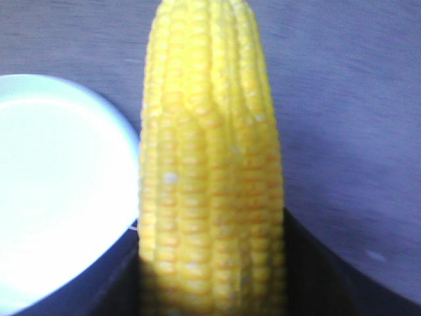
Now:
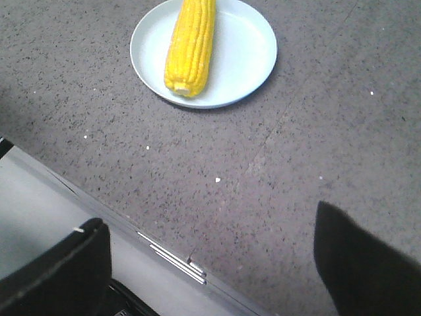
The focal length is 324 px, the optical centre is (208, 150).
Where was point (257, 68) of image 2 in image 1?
[117, 211]
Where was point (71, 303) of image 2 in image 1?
on the gripper
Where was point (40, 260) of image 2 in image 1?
on the gripper
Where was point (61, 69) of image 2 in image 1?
out of view
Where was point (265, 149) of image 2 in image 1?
out of view
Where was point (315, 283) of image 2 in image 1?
out of view
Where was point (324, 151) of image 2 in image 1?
out of view
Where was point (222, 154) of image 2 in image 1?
out of view
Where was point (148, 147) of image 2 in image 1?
out of view
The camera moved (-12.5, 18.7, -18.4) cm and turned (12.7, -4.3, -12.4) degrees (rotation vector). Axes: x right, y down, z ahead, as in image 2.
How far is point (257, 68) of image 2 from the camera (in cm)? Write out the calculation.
In image 1: (117, 211)
Lens distortion: small
Corrected for the turn = (117, 211) rotated by (-12.7, 4.3, 12.4) degrees = (119, 267)
Parallax in y = 267 − 68 = 199 px
Pixels from centre = 267 − 150 = 117 px
Depth = (focal length × move down − pixels from centre × move ahead) ÷ parallax = (324 × 18.7 − 117 × (-18.4)) ÷ 199 = (6058.8 − (-2152.8)) ÷ 199 = 8211.6 ÷ 199 = 41.3 cm
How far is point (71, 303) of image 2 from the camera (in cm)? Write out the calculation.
In image 1: it moves with the camera, so can't triangulate
Estimated depth ≈ 8.8 cm
